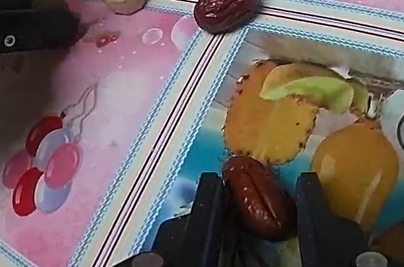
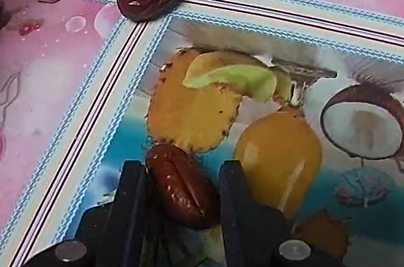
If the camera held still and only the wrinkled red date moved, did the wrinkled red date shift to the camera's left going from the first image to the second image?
yes
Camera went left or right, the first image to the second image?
right
